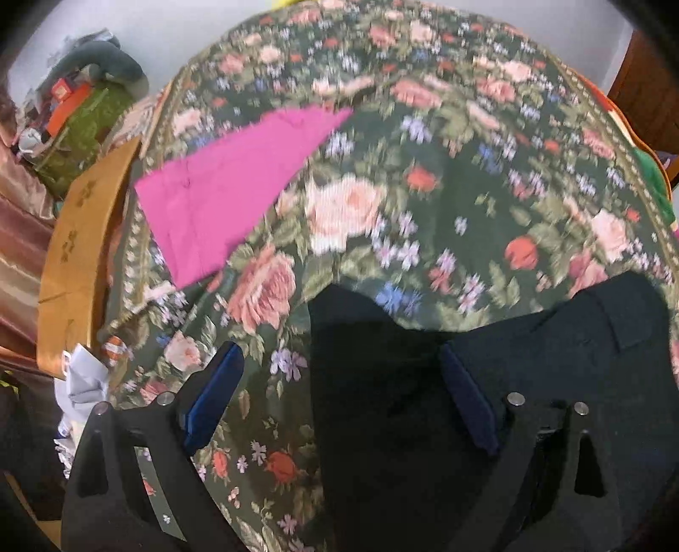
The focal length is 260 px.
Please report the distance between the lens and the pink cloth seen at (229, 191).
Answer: about 249 millimetres
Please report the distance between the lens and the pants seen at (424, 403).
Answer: about 98 millimetres
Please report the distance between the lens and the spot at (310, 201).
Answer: about 176 millimetres
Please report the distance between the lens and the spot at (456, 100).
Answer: about 196 millimetres
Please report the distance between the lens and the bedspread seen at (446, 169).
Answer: about 162 millimetres
